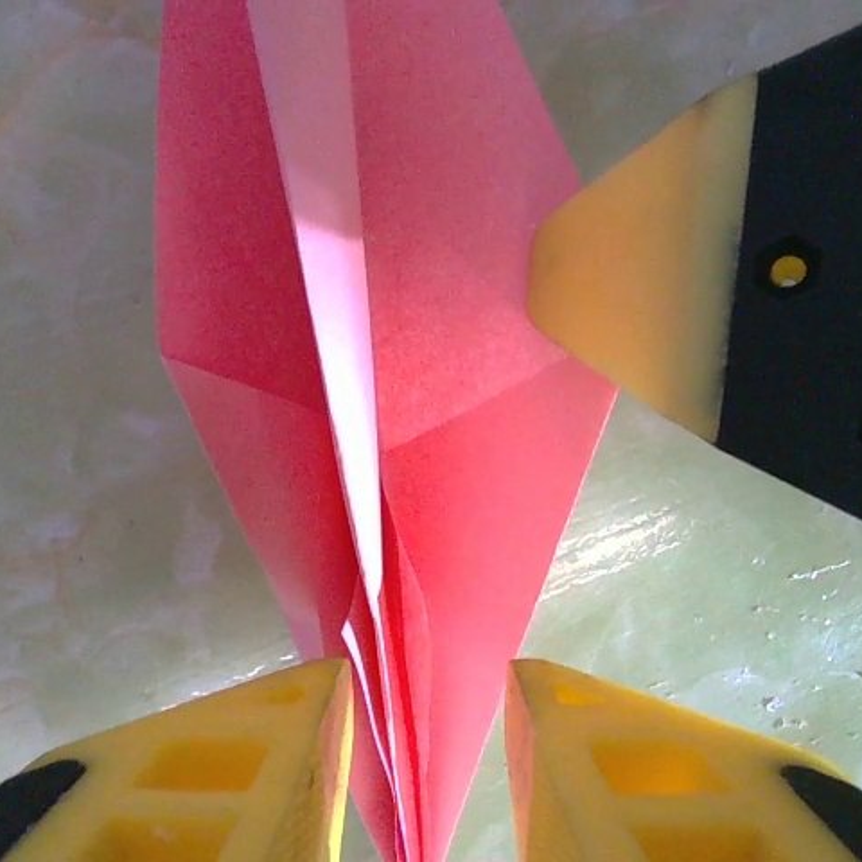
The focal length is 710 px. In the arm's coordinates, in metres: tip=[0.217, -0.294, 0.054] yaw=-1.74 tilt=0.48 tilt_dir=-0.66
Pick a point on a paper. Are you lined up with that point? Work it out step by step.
Paper: pixel (361, 160)
Where the gripper would land: (396, 597)
Error right in the image ≈ -0.004 m
Error up in the image ≈ 0.072 m
Image right, in the arm's axes = (cos(yaw), sin(yaw)) = (cos(-1.74), sin(-1.74)) = (-0.168, -0.986)
Image up, in the arm's axes = (-sin(yaw), cos(yaw)) = (0.986, -0.168)
Move = error right · image right + error up · image up = -0.004 · (-0.168, -0.986) + 0.072 · (0.986, -0.168) = (0.072, -0.008) m
New position = tip + move = (0.217, -0.294) + (0.072, -0.008) = (0.289, -0.302) m
Distance to move = √(0.072² + (-0.008)²) = 0.072 m
Lined up (within 0.02 m)? 0.072 ≥ 0.02, so no
